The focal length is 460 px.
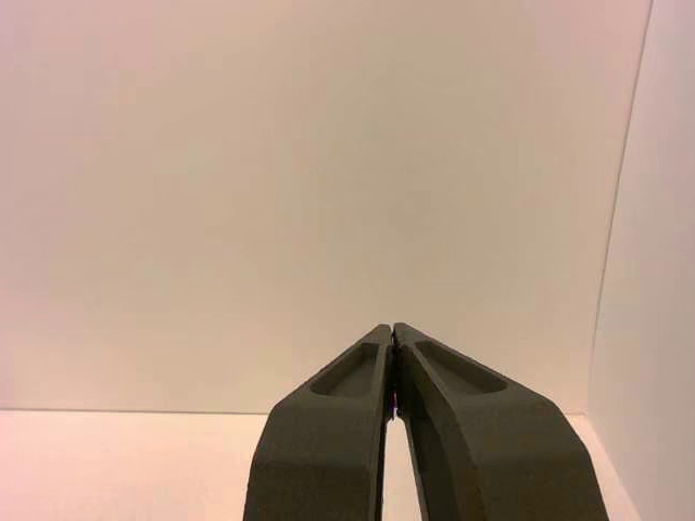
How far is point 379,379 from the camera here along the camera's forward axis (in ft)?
0.321

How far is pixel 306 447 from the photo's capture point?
0.238 feet

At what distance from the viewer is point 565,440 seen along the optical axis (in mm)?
71

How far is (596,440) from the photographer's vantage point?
1.974ft

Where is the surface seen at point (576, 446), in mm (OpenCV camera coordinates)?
(36, 29, 70)

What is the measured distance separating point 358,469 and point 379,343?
2.09 inches

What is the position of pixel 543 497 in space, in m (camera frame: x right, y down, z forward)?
(0.030, 0.036, 0.068)

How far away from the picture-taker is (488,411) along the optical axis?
80 mm

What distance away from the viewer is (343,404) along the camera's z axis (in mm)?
85

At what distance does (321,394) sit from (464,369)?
0.032m

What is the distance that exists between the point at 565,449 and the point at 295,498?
0.042m

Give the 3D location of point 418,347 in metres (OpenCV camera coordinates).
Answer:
(0.018, 0.022, 0.117)

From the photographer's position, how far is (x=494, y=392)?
3.46 inches

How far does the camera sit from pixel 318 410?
83mm

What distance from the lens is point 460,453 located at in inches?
2.88
